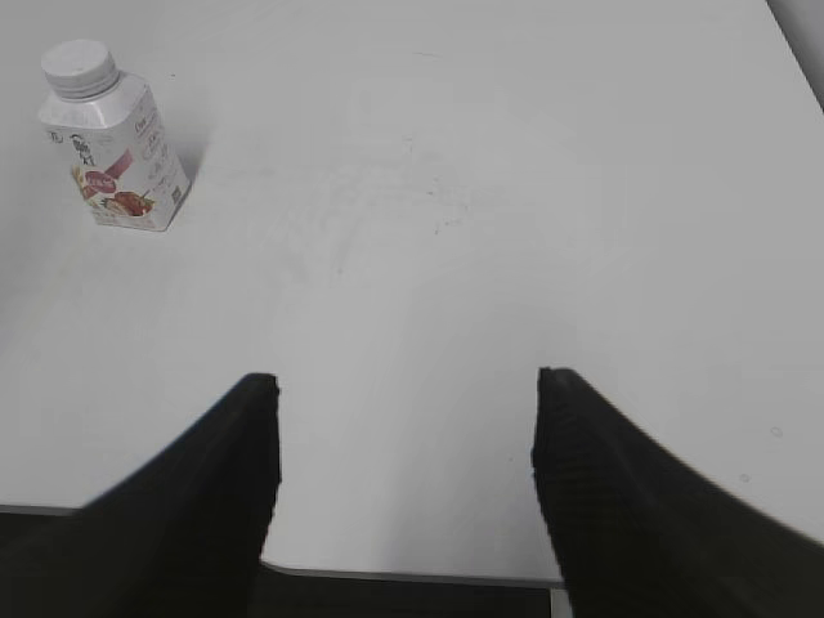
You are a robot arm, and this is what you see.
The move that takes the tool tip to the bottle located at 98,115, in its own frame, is 18.2 cm to the left, 0.8 cm up and 29.9 cm forward.
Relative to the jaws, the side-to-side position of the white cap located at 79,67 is 18.7 cm to the left.
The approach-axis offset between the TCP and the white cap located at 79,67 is 29.8 cm.
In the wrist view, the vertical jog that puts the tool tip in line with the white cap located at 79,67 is 3.5 cm up.
